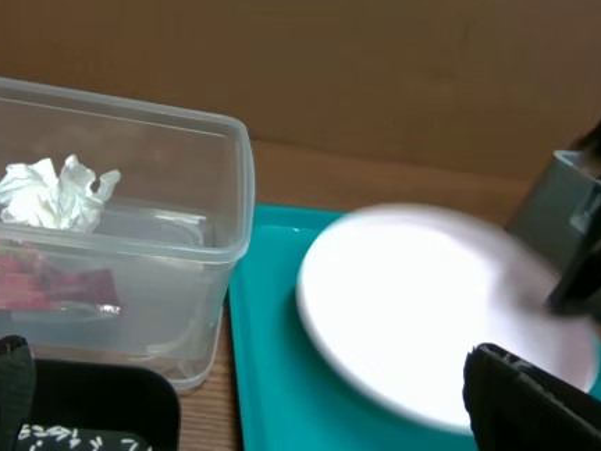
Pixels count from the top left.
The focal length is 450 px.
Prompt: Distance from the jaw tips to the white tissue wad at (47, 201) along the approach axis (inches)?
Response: roughly 8.8 in

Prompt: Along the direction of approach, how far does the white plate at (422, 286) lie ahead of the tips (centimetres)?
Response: roughly 23.0 cm

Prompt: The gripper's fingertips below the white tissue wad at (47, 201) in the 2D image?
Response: yes

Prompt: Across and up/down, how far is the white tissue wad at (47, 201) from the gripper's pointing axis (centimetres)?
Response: left 14.8 cm; down 7.1 cm

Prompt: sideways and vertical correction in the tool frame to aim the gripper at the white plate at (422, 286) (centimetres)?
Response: right 13.9 cm; down 15.1 cm

